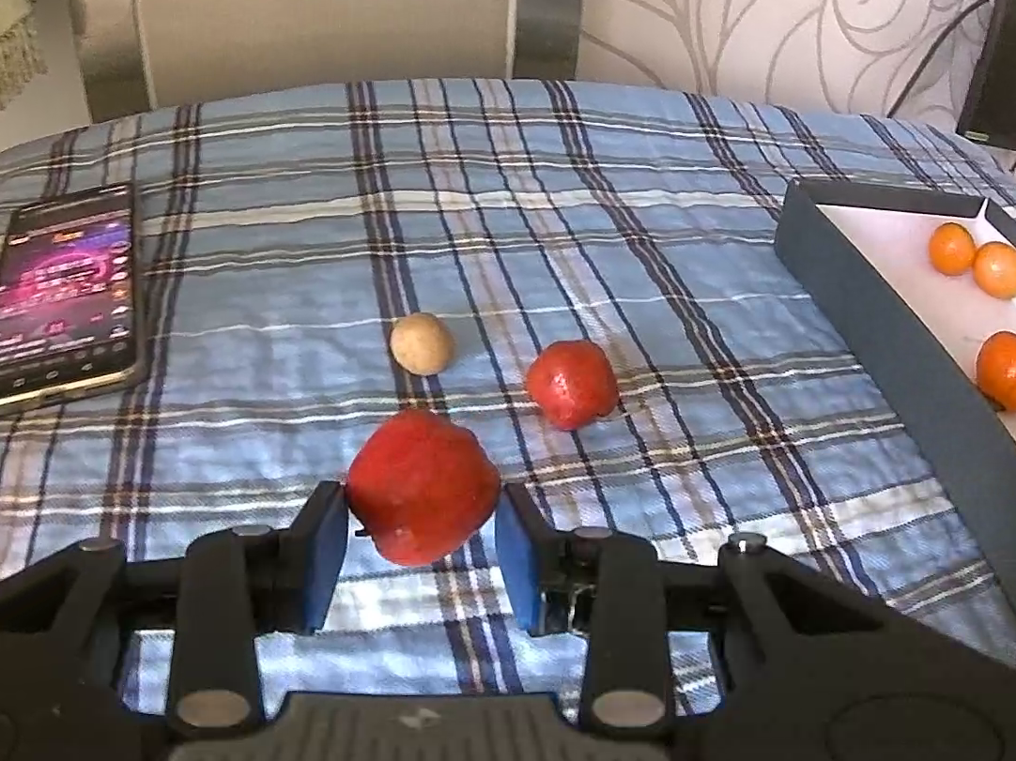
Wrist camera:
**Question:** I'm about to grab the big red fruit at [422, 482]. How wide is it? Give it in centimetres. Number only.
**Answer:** 3.0

